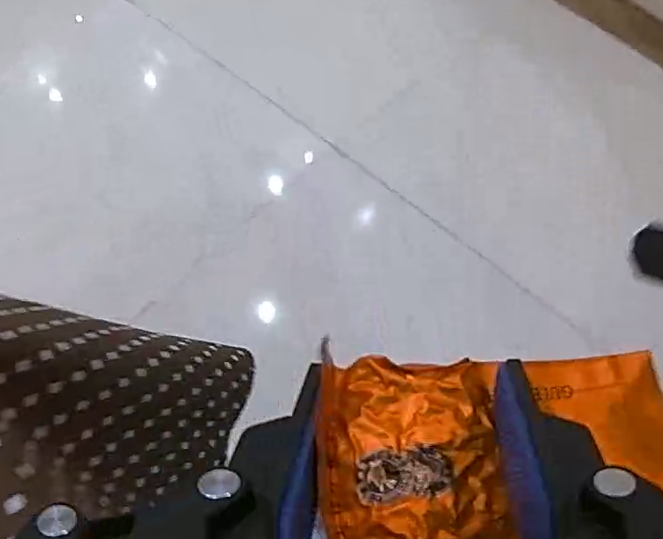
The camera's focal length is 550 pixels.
Q1. Are the camera and the white tiled floor at pixel (x=229, y=91) separated by more than 90 inches? Write 1 for yes and 0 for no. If it isn't there, say "null".
A1. 0

Q2. Give a pixel on a crumpled orange wrapper, and its distance along the optical axis in inches. If it isn't there, say "null".
A2. (x=407, y=475), 4.1 inches

